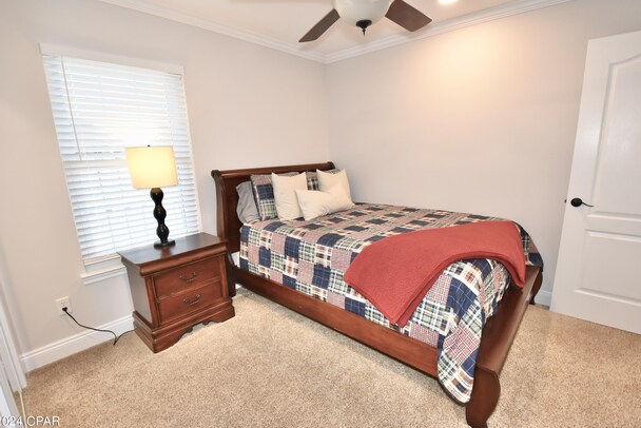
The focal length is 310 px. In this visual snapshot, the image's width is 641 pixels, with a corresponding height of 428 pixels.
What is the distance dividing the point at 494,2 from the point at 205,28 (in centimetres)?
244

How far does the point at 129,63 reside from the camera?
2286mm

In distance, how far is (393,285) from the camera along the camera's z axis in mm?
1718

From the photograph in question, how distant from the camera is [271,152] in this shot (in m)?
3.36

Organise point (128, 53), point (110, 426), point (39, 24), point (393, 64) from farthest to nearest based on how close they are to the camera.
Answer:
1. point (393, 64)
2. point (128, 53)
3. point (39, 24)
4. point (110, 426)

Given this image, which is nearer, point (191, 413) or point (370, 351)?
point (191, 413)

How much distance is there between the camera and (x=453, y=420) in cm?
155

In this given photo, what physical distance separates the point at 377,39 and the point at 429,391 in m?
3.24

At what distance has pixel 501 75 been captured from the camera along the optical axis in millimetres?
2662

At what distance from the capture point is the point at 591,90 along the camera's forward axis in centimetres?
217

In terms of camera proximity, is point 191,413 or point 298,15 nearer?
point 191,413

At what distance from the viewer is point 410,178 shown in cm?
335

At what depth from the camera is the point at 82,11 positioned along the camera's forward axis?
208cm

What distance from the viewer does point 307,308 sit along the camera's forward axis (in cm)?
235

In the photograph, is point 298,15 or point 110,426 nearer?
point 110,426

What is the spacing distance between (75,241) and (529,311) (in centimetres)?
356

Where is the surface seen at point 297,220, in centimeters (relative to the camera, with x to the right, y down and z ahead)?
(-21, 6, 278)

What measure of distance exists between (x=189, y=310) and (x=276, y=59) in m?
2.63

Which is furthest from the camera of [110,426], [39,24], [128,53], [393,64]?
[393,64]

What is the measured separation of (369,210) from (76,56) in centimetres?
260

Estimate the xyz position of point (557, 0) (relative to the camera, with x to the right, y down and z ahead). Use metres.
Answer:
(1.80, -1.62, 2.34)

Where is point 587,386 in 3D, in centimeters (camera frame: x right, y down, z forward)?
(152, 98, 173)

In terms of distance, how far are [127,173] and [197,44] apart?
1270 mm
